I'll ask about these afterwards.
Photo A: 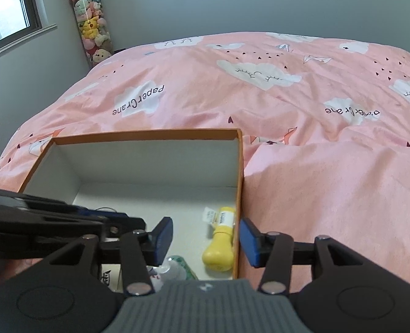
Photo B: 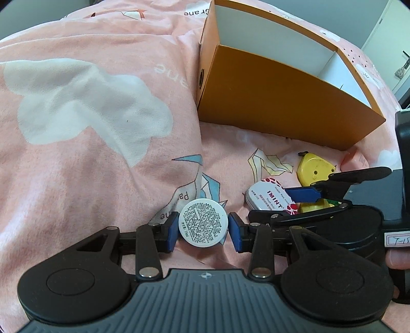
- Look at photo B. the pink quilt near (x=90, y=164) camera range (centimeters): 10.6
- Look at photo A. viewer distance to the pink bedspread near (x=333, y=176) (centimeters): 23.3
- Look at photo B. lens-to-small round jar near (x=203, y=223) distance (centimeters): 13.8
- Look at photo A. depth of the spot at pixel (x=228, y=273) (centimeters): 25.8
